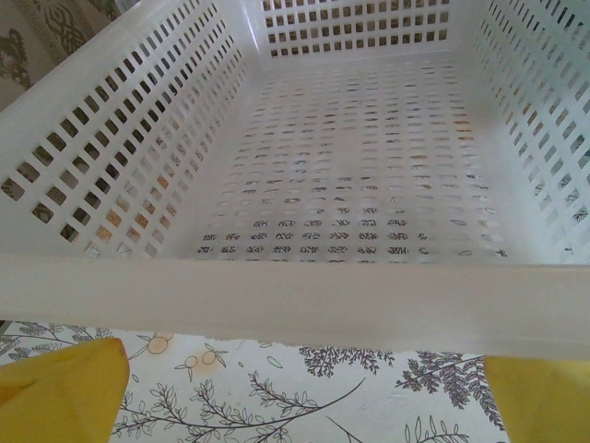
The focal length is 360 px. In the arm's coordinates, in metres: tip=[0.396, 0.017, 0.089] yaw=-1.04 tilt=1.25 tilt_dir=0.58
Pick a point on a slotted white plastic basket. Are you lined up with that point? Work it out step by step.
Slotted white plastic basket: at (277, 295)
Where the gripper would land if lowered straight down: (305, 353)
Offset right in the picture ≈ -0.001 m
Offset up in the picture ≈ -0.003 m
Picture right, in the arm's axes = (cos(yaw), sin(yaw)) = (cos(-1.04), sin(-1.04)) = (0.506, -0.862)
Picture up, in the arm's axes = (-sin(yaw), cos(yaw)) = (0.862, 0.506)
Move = offset right * picture right + offset up * picture up = -0.001 * (0.506, -0.862) + (-0.003) * (0.862, 0.506) = (-0.003, -0.001) m
Target = tip + move = (0.396, 0.017) + (-0.003, -0.001) = (0.393, 0.016) m
Length of the move = sqrt((-0.003)^2 + (-0.001)^2) = 0.003 m
Lined up (within 0.02 m)? 0.003 < 0.02, so yes
